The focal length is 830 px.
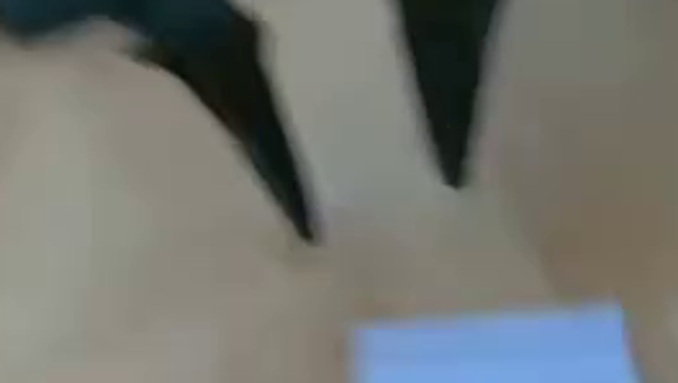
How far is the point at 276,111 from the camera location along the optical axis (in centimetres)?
23.1

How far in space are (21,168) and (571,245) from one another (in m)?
0.230

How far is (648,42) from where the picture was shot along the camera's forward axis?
0.321m

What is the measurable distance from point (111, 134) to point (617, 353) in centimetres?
22.3

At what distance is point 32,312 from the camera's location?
0.975 feet

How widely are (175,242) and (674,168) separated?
16.8 cm

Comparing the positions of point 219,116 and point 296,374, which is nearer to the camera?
point 219,116

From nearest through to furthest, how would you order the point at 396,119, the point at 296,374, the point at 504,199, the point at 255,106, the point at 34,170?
the point at 255,106
the point at 296,374
the point at 504,199
the point at 396,119
the point at 34,170

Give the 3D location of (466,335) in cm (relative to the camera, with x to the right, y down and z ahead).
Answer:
(3.6, 4.2, 24.6)

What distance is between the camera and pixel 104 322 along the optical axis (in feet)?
0.941

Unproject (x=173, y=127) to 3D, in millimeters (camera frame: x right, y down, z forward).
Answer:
(-71, -27, 350)

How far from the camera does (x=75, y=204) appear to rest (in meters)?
0.332

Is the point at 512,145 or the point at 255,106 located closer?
the point at 255,106

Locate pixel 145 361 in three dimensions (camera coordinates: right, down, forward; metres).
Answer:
(-0.066, 0.057, 0.272)

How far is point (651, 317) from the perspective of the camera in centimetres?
24.5

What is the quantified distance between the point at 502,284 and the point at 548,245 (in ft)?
0.064

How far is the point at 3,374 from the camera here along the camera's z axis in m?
0.281

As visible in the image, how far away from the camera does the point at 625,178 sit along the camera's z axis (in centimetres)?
28.1

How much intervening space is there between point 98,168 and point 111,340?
0.091m

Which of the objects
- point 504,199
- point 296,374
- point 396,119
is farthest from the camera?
point 396,119

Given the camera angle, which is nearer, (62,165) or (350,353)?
(350,353)

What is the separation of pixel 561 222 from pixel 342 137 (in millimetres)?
89

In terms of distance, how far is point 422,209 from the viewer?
11.46 inches
